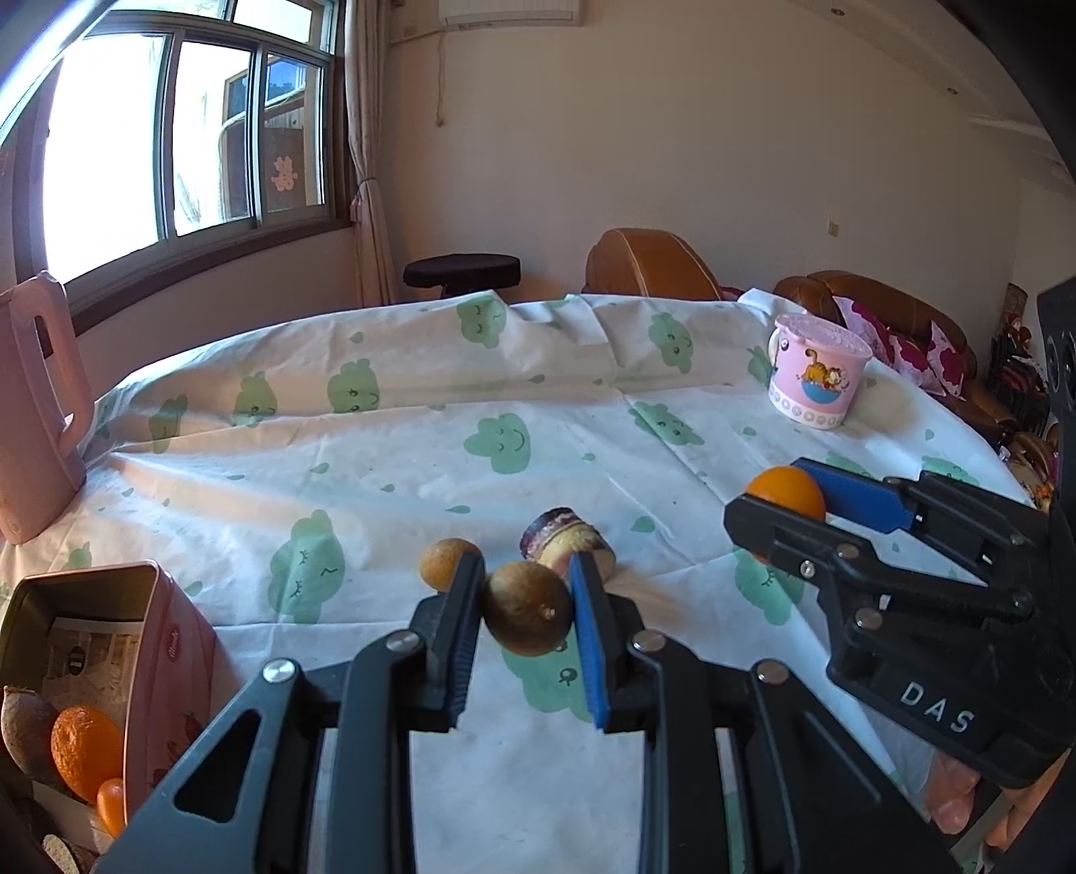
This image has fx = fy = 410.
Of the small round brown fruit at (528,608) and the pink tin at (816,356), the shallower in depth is the small round brown fruit.
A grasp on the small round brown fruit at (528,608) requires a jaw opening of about 0.023 meters.
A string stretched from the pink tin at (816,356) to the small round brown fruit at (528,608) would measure 0.325 meters.
